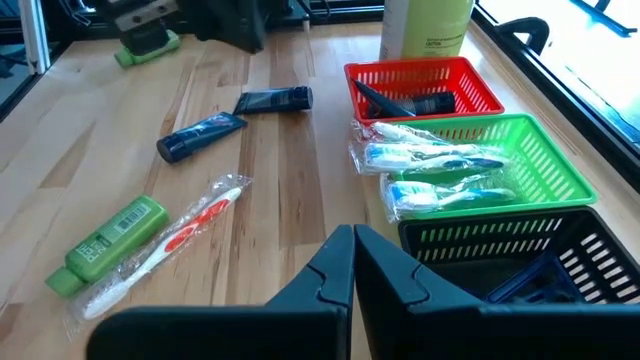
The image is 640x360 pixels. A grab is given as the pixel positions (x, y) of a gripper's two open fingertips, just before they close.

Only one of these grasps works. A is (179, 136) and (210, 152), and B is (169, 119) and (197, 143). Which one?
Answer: A

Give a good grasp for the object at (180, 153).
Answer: [[196, 120], [226, 144]]

